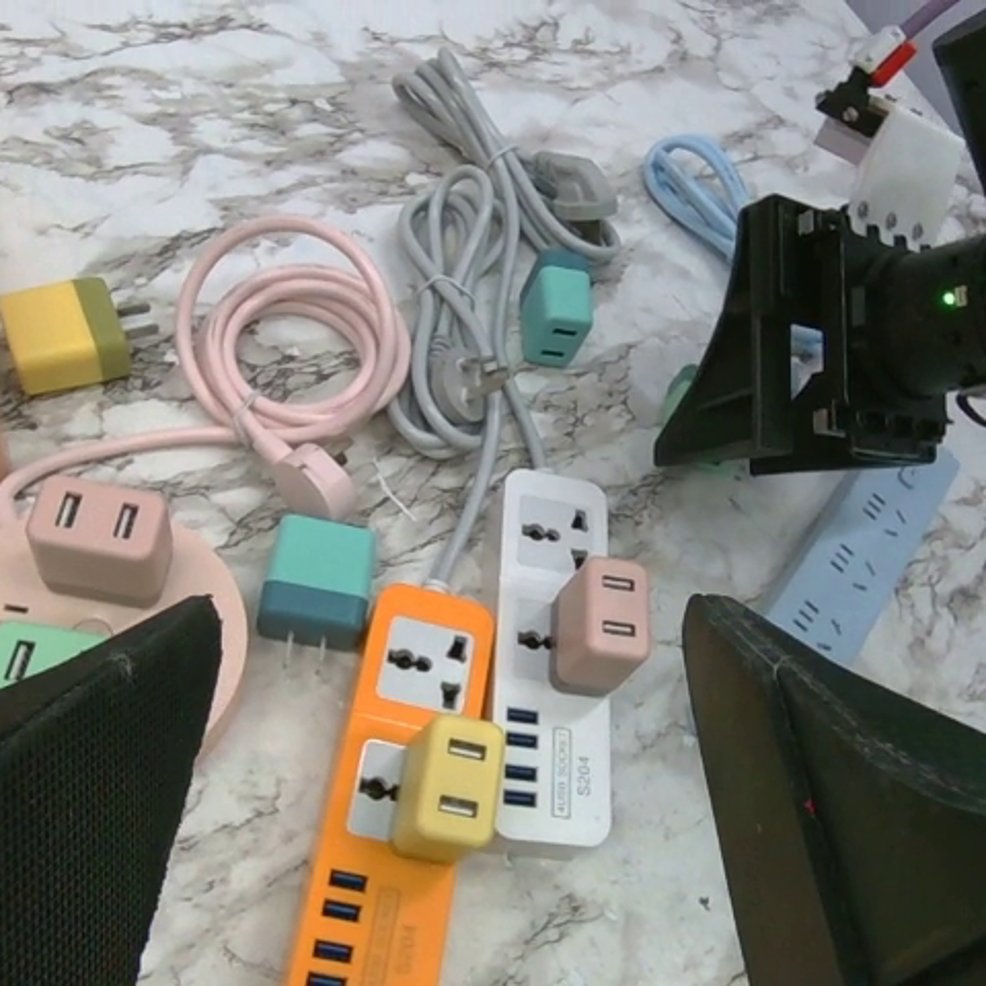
**Question:** If the aim is to nudge the plug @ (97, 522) so it ends up further from the white power strip @ (555, 802), should the gripper contact the plug on its right or left side from the camera's perspective?
**Answer:** Right.

**Question:** Looking from the bottom of the picture upward, is the teal cube charger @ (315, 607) seen earlier than the white power strip @ (555, 802)?
**Answer:** No.

**Question:** Turn the picture a quarter turn clockwise: would the teal cube charger be below or above the plug?
**Answer:** Below.

**Question:** From the camera's view, which way, right or left, would the gripper need to slide to meet the teal cube charger?
**Answer:** Left.

**Question:** Would the test x < width / 2 evaluate to true for the blue power strip @ (828, 600)?
**Answer:** No.

**Question:** Should an alarm that triggers when the blue power strip @ (828, 600) is right of the gripper in the camera view stay silent?
**Answer:** No.

